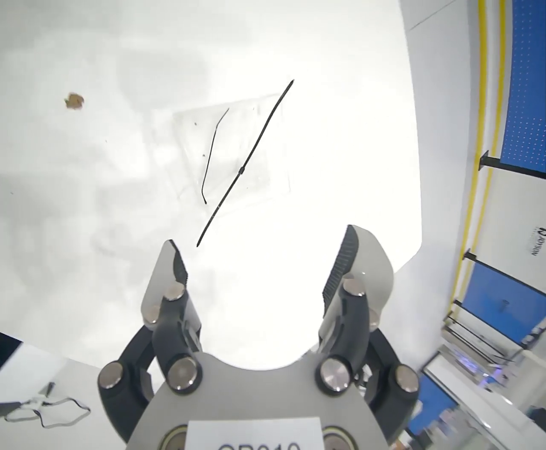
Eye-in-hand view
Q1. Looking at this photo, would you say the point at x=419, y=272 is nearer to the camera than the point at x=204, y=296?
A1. no

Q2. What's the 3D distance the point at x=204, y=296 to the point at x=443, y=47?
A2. 1.825 metres

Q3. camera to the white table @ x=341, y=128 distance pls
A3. 0.260 metres

